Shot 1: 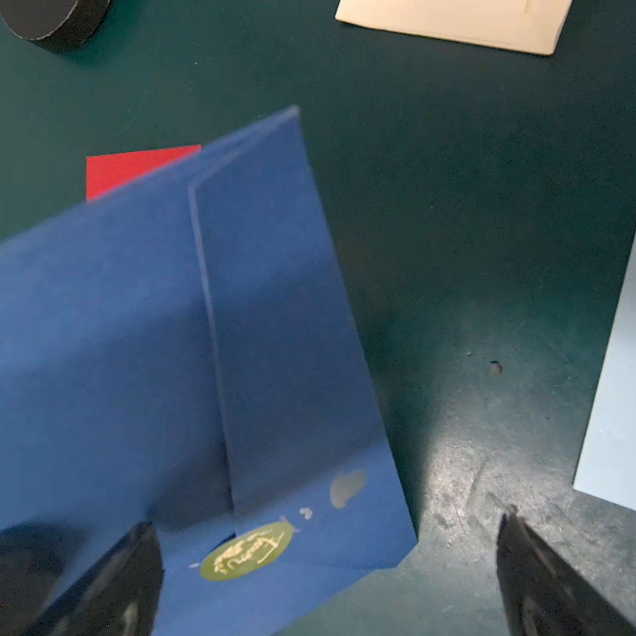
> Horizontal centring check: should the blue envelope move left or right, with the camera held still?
right
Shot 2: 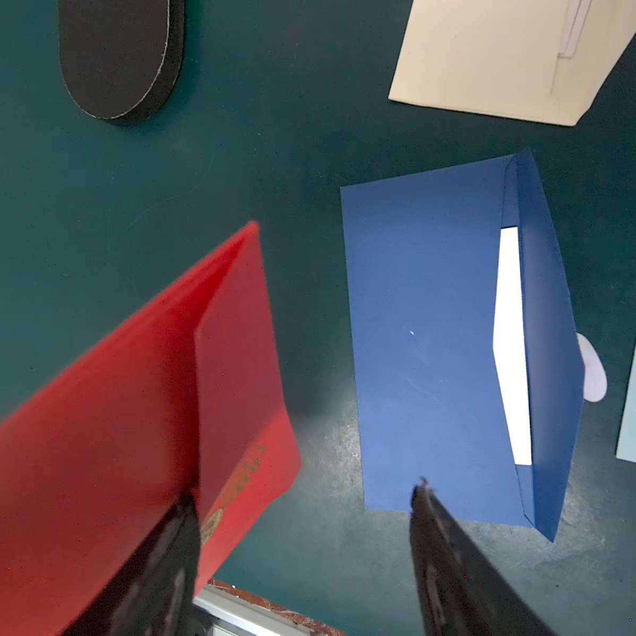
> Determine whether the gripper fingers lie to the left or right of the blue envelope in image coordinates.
left
